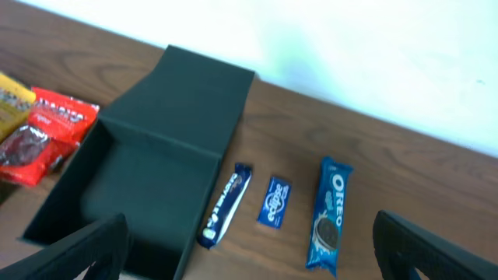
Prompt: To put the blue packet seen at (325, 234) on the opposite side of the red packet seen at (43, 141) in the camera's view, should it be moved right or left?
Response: Left

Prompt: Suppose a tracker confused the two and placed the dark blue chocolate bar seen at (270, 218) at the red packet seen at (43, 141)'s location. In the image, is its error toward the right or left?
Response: Left

